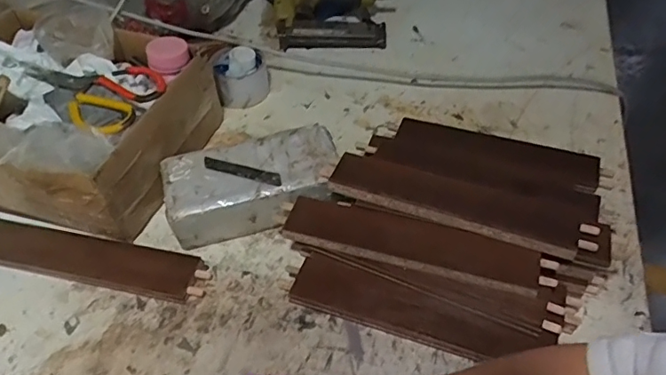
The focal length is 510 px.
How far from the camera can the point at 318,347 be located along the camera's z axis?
49.5cm

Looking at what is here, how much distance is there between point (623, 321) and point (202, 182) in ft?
1.553

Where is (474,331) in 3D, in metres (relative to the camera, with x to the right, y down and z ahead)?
(0.136, 0.138, 0.494)

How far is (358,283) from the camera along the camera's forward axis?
52.6 cm

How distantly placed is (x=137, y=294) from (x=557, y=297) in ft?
1.389

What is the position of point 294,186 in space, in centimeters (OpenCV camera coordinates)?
(-4.4, -0.2, 58.2)

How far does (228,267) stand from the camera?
0.569 metres

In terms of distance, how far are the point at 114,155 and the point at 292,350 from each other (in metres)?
0.266

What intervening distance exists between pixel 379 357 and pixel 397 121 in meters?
0.355

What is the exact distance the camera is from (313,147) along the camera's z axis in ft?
2.023

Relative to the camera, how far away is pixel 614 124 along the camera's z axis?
68.8 centimetres

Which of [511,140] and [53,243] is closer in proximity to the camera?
[53,243]

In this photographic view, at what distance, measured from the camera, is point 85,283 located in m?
0.546

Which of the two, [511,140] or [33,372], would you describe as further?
[511,140]

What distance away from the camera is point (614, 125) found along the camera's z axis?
2.253 ft

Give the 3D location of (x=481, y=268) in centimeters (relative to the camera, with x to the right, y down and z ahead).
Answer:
(15.2, 8.3, 52.5)

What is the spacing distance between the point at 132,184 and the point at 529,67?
0.617 meters

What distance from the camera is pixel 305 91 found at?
800mm

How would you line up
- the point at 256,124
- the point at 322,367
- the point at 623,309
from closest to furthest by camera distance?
the point at 322,367 < the point at 623,309 < the point at 256,124

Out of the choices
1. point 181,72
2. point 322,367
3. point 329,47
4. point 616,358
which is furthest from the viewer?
point 329,47

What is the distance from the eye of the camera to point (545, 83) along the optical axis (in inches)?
28.99

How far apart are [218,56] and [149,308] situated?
1.383 feet

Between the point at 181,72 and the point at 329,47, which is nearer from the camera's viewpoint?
the point at 181,72
